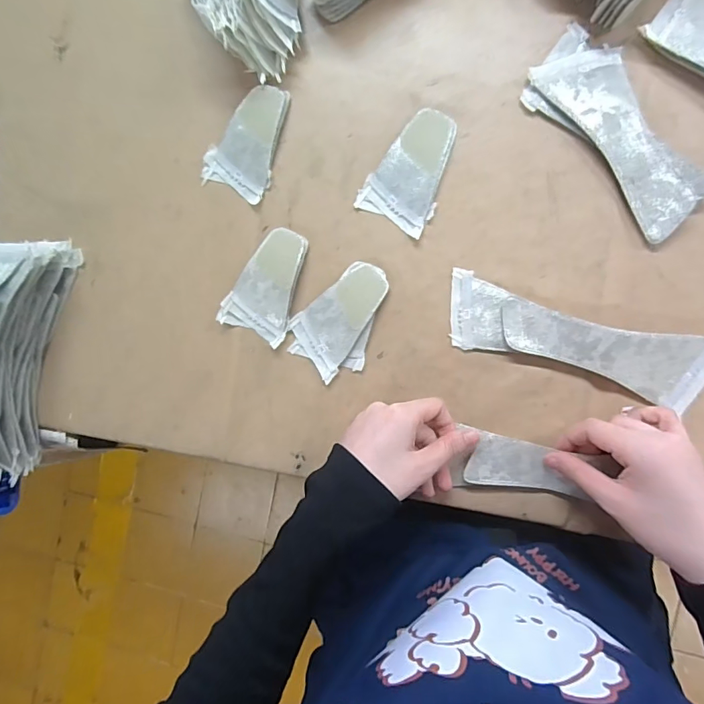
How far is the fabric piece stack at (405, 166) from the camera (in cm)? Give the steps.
Opposite edges: (444, 113), (388, 219)
Physical span ≈ 10.1 cm
Apparent span = sqrt((444 - 388)^2 + (219 - 113)^2) = 120 px
Focal length ≈ 450 px
Depth = focal length * physical span / apparent span = 450 * 10.1 / 120 = 37.9 cm
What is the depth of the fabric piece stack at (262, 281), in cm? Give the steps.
Opposite edges: (295, 232), (247, 329)
Physical span ≈ 9.5 cm
Apparent span = sqrt((295 - 247)^2 + (329 - 232)^2) = 108 px
Depth = focal length * physical span / apparent span = 450 * 9.5 / 108 = 39.6 cm
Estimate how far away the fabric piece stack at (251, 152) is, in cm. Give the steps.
Opposite edges: (275, 86), (228, 186)
Physical span ≈ 9.8 cm
Apparent span = sqrt((275 - 228)^2 + (186 - 86)^2) = 110 px
Depth = focal length * physical span / apparent span = 450 * 9.8 / 110 = 40.1 cm
